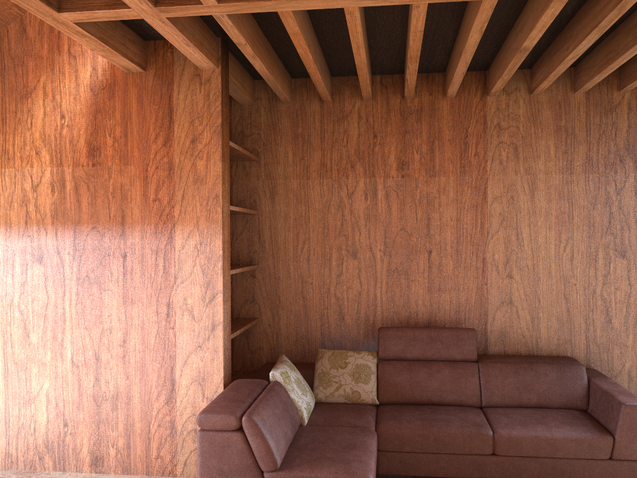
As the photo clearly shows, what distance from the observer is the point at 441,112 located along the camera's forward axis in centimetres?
376

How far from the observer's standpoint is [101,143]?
10.3 ft

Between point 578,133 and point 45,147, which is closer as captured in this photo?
point 45,147

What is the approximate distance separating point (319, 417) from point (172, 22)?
2.20 metres

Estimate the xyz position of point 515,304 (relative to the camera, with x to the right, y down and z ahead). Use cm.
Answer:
(126, 42, 371)

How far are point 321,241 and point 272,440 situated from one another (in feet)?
5.39

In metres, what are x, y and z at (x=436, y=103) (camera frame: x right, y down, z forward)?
(0.74, -0.95, 3.76)

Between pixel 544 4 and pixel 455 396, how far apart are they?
7.28 ft

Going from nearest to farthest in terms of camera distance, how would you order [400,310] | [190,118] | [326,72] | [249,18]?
[249,18], [190,118], [326,72], [400,310]

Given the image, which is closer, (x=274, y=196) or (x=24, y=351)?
(x=24, y=351)

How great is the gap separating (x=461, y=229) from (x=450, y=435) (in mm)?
1389

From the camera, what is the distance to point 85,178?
3.16 meters

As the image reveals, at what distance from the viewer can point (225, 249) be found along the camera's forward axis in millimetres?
3125

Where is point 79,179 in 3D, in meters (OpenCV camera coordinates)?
(-1.43, -0.36, 3.17)

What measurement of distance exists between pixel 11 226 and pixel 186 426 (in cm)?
155

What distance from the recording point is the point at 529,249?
12.1 ft

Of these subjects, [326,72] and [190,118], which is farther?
[326,72]

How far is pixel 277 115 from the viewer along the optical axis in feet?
12.8

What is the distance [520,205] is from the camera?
3.70m

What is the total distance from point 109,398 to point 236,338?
1002mm

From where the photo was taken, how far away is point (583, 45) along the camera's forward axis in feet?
8.96

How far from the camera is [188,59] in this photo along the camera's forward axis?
3089 millimetres

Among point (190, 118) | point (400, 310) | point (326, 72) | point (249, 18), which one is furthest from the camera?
point (400, 310)
